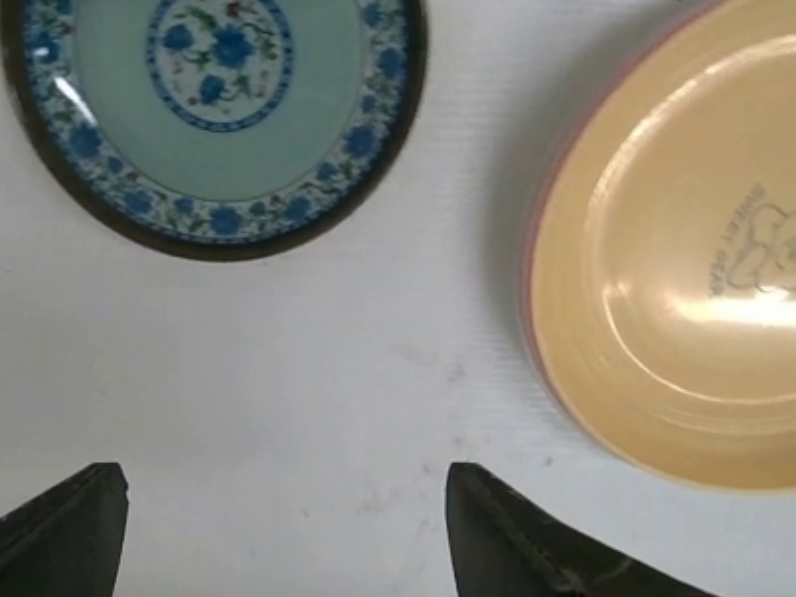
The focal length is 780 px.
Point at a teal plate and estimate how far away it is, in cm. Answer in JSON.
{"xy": [218, 66], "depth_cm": 28.2}
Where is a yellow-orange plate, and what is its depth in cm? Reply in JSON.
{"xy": [731, 275], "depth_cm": 31.3}
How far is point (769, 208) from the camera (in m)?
0.302
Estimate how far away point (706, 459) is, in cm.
32.7
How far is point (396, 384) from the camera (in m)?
0.344
